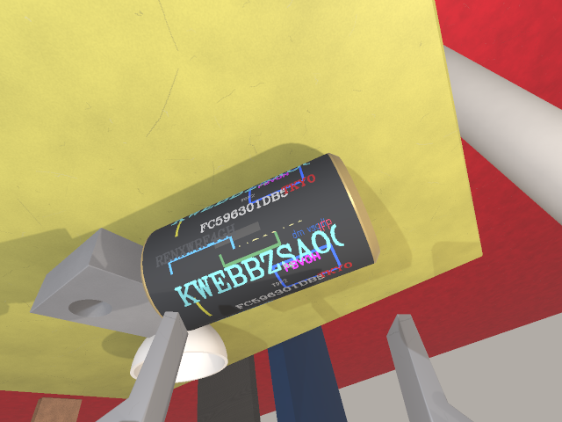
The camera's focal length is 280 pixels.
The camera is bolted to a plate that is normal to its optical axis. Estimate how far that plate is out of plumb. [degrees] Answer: 43 degrees
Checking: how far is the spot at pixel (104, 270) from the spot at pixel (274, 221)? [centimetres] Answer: 11.1 cm
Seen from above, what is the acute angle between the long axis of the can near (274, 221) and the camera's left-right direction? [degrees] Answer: 23 degrees
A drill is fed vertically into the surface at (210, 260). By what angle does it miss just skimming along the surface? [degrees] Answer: 37 degrees
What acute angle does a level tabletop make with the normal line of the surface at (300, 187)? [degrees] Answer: 6 degrees
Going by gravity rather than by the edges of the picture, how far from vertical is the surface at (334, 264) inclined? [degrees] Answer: 83 degrees
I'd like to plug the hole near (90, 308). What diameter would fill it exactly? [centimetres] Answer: 2.6 cm
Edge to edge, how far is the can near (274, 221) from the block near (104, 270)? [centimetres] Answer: 1.5 cm
